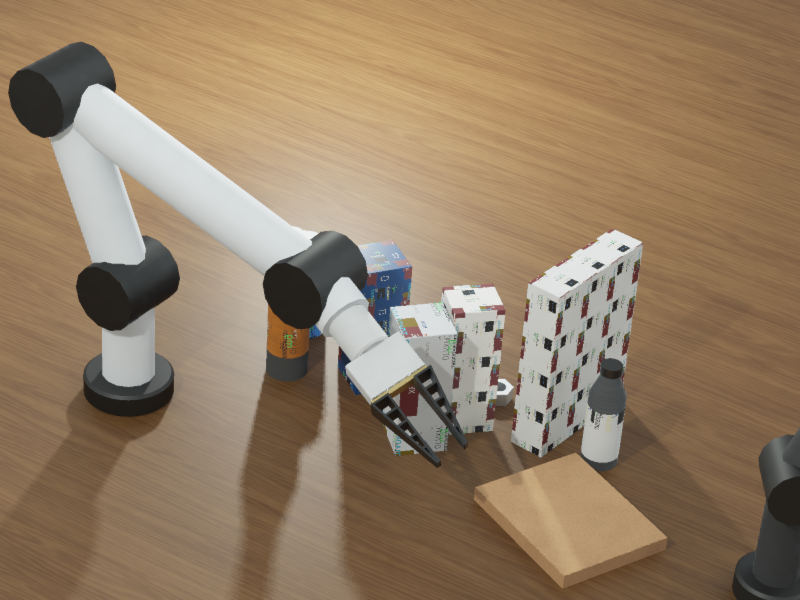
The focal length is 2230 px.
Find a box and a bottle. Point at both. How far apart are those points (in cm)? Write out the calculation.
Box: pixel (475, 353), depth ~ 301.7 cm
Bottle: pixel (604, 417), depth ~ 298.8 cm
Gap in the image plane ~ 19.2 cm
Depth gap = 301.7 - 298.8 = 2.9 cm
Straight-line distance = sqrt(gap in the image plane**2 + depth gap**2) = sqrt(19.2**2 + 2.9**2) = 19.4 cm
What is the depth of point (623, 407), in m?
2.993
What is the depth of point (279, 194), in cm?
360.2
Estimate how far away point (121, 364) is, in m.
3.055
